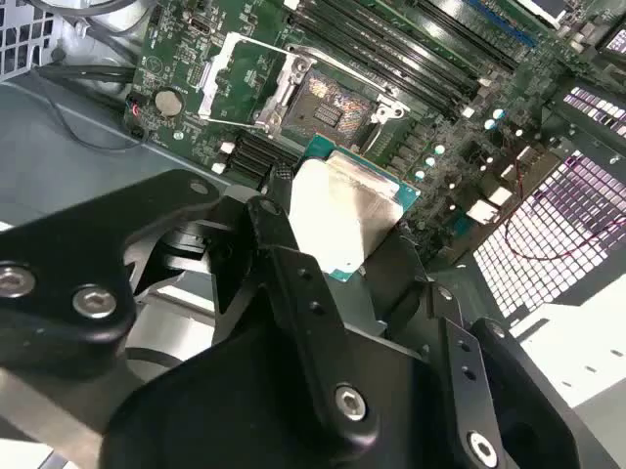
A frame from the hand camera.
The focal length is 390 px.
Estimate the real-world distance between the cpu cover at [233, 71] and the spot at pixel [237, 126]. 0.042 m
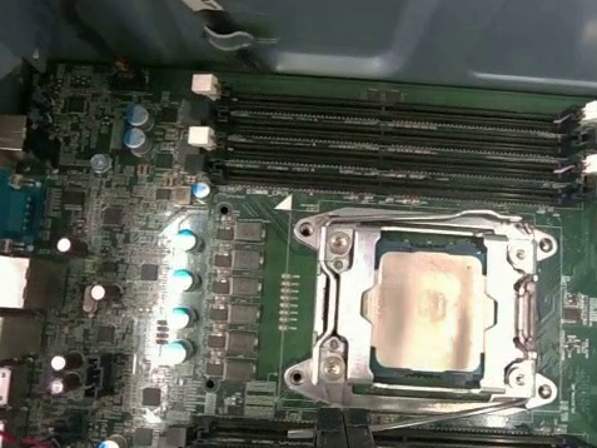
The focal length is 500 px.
Estimate the real-world distance between the socket at [413, 212] and the cpu cover at [341, 298]. 0.044 m
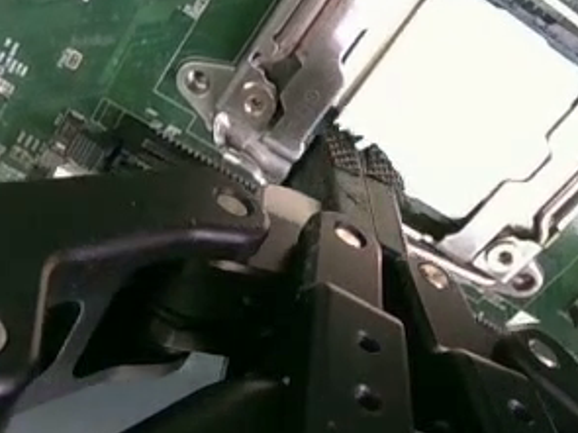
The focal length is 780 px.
Estimate the real-world distance between the spot at pixel [214, 42] and the spot at pixel [8, 157]. 0.058 m
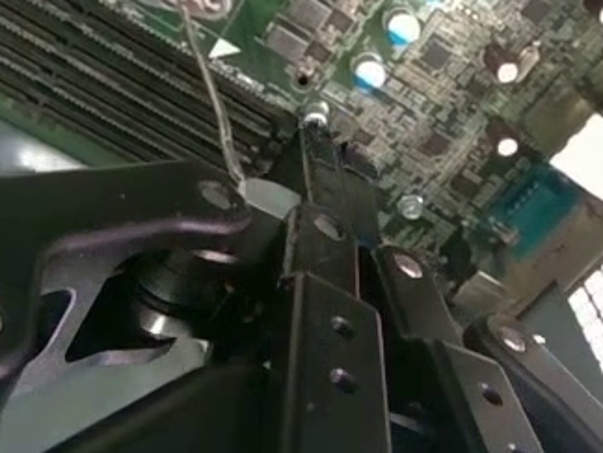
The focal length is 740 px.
Estimate the real-world distance between the green circuit board at [479, 13] and the spot at pixel [69, 276]. 0.146 m
